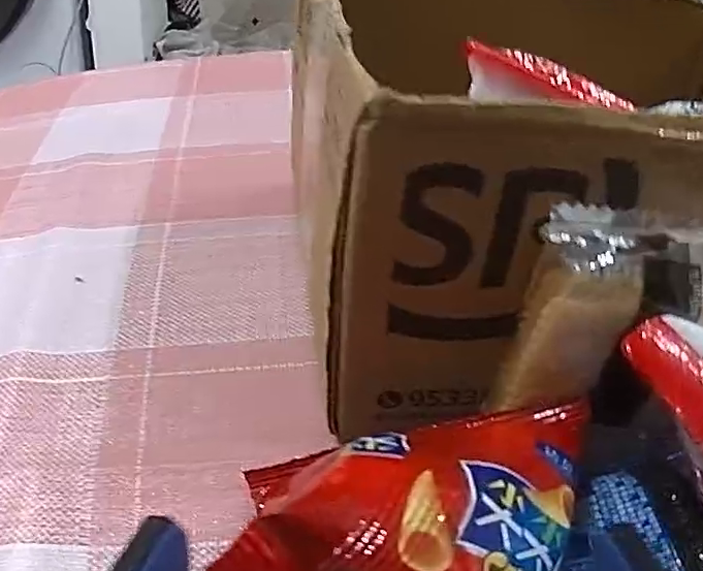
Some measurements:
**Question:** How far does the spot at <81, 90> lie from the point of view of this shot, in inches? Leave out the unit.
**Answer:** 15.8

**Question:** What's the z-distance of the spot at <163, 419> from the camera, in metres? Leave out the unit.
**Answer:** 0.186

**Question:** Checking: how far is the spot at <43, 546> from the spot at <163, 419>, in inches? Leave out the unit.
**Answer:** 2.1

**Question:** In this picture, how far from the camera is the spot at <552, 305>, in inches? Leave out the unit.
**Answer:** 5.2

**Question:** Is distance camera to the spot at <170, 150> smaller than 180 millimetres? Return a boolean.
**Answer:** false

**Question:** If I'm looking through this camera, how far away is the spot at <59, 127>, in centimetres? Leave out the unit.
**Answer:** 35.3

